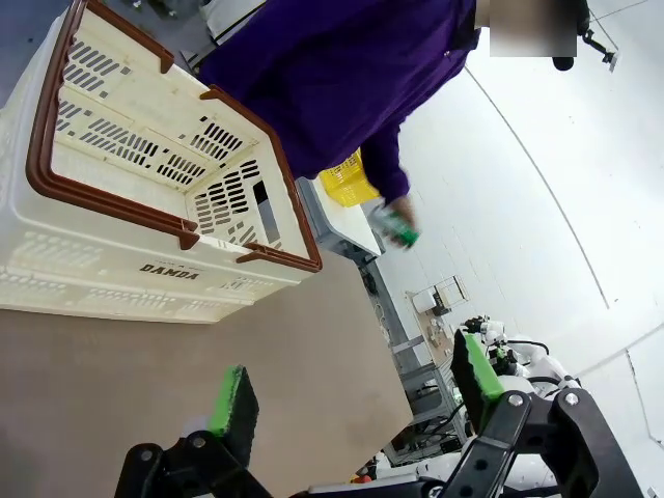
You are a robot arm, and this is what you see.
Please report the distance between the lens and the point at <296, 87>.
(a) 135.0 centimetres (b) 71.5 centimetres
(b) 71.5 centimetres
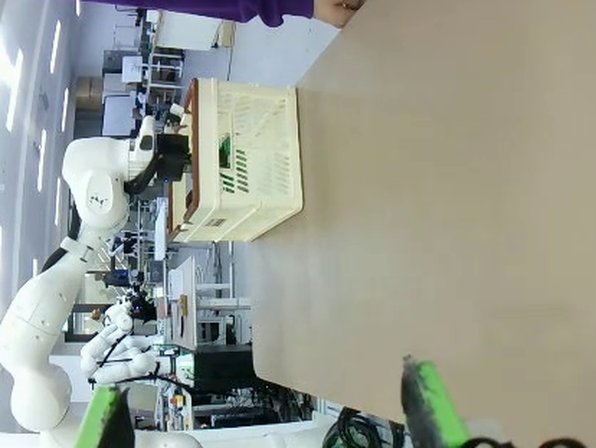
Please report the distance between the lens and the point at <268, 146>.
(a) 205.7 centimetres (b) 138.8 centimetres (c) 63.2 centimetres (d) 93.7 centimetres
(d) 93.7 centimetres
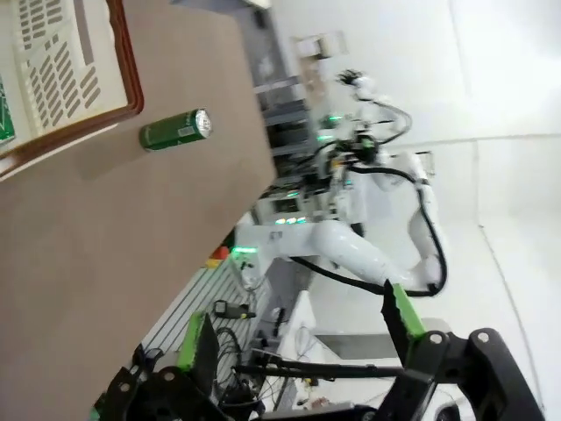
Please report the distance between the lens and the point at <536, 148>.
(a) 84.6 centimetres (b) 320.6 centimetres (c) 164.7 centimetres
(b) 320.6 centimetres
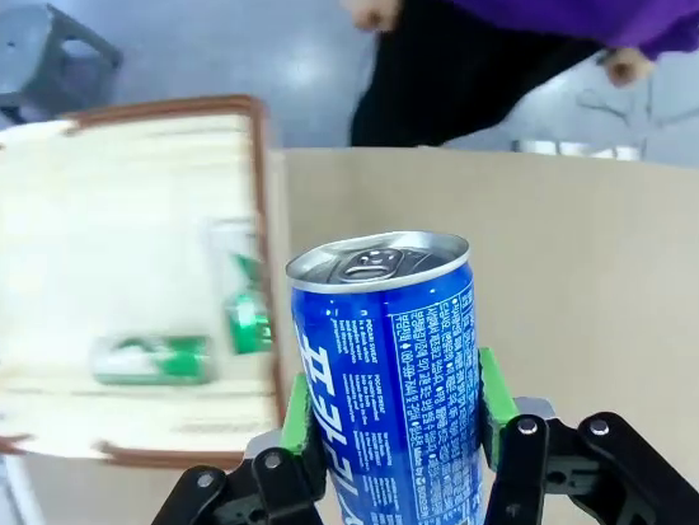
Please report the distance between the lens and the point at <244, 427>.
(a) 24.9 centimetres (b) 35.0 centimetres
(b) 35.0 centimetres
